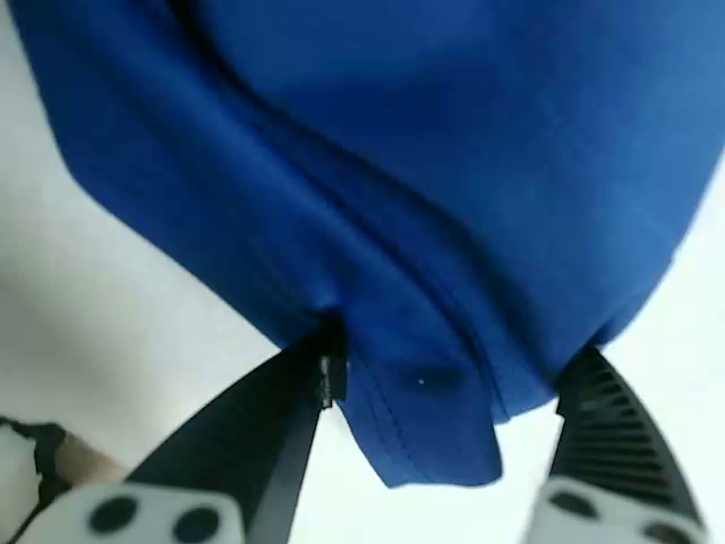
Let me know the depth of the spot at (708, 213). 10.0 centimeters.
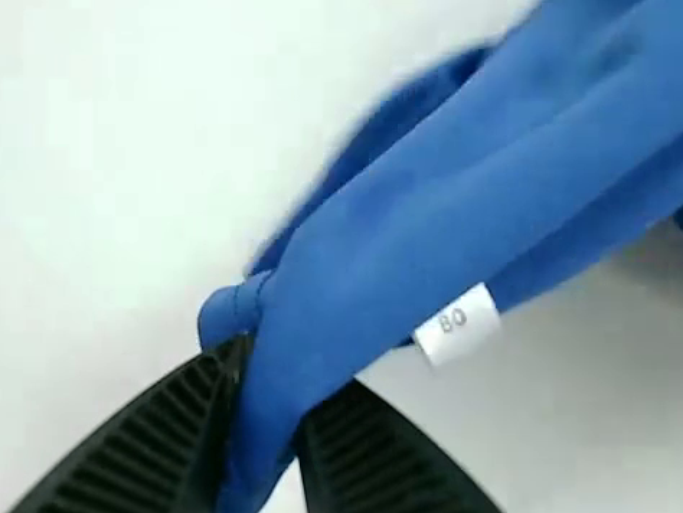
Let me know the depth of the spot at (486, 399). 26.4 centimeters.
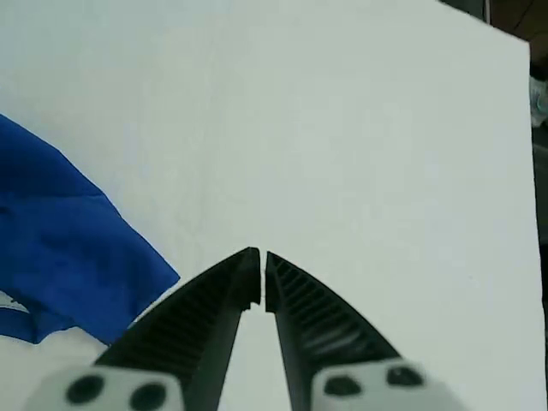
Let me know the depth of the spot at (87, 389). 7.2 centimeters.
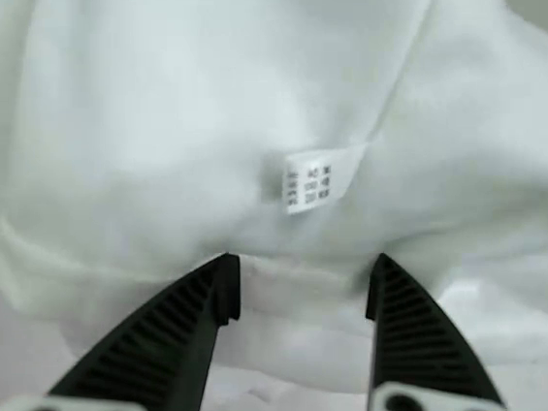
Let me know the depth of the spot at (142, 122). 13.4 centimeters.
